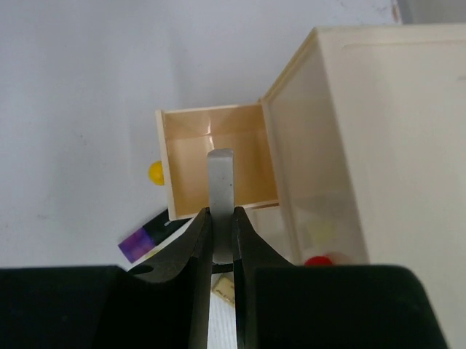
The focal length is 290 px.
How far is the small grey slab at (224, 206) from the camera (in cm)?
13.9
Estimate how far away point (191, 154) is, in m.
0.264
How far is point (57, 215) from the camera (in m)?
0.307
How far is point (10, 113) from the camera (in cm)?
31.2
